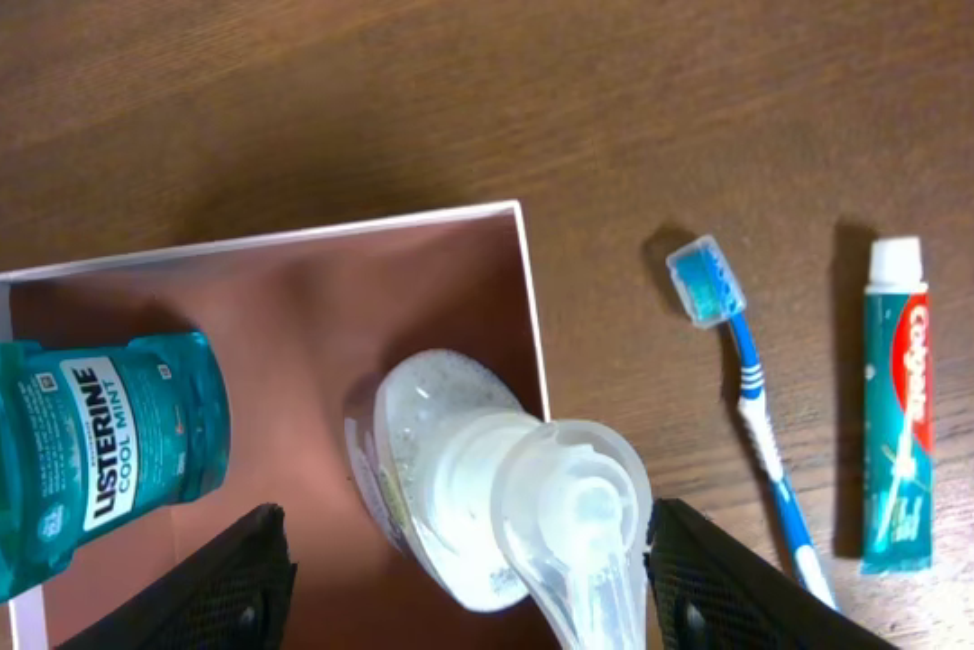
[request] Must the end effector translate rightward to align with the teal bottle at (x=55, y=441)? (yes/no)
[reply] No
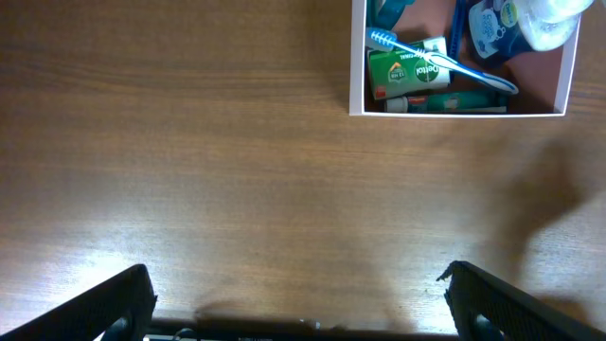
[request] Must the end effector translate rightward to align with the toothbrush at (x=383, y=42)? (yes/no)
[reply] Yes
